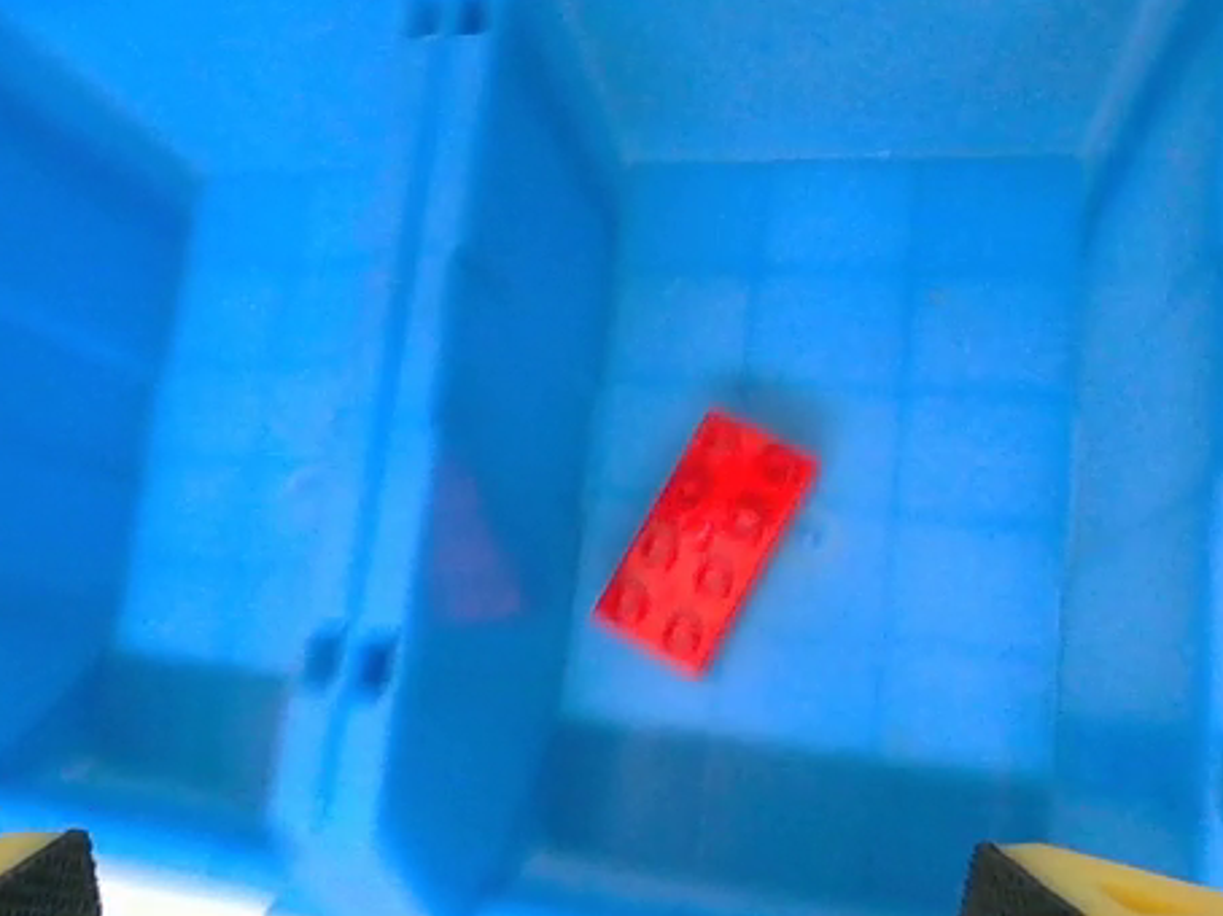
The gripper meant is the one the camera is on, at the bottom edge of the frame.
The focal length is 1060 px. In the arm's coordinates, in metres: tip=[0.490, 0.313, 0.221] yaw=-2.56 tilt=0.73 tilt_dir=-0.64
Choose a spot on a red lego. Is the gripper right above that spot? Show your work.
Red lego: at (701, 548)
Going straight down, the gripper lands at: (742, 791)
Gap right in the image: about -0.007 m
Gap up in the image: about 0.062 m
Image right, in the arm's axes = (cos(yaw), sin(yaw)) = (cos(-2.56), sin(-2.56)) = (-0.836, -0.549)
Image up, in the arm's axes = (-sin(yaw), cos(yaw)) = (0.549, -0.836)
Move = gap right * image right + gap up * image up = -0.007 * (-0.836, -0.549) + 0.062 * (0.549, -0.836) = (0.040, -0.048) m
Goal = tip + move = (0.490, 0.313) + (0.040, -0.048) = (0.530, 0.265) m
Distance to move = sqrt(0.040^2 + (-0.048)^2) = 0.062 m
Lined up (within 0.02 m)? 0.062 >= 0.02, so no
